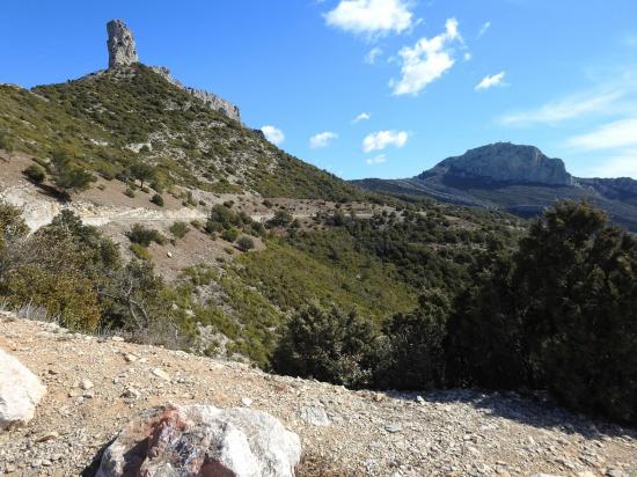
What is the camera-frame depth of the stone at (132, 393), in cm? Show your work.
Edges: (121, 393), (140, 395)
Actual span across the line of sight ≈ 29.1 cm
Span in the image = √((140 - 121)² + (395 - 393)²) = 19 px
Focal length ≈ 440 px
Depth = focal length × actual span / span in the image = 440 × 29.1 / 19 = 673.9 cm
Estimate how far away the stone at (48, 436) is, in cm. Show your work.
Edges: (37, 442), (58, 433)
Actual span across the line of sight ≈ 29.7 cm
Span in the image = √((58 - 37)² + (442 - 433)²) = 23 px
Depth = focal length × actual span / span in the image = 440 × 29.7 / 23 = 568.2 cm
